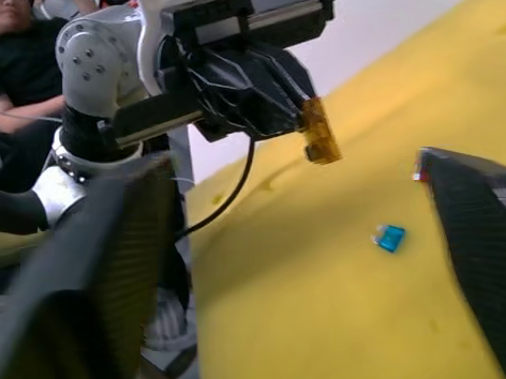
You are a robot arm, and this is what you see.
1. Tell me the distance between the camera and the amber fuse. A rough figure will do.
123mm
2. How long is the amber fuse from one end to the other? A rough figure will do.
20mm
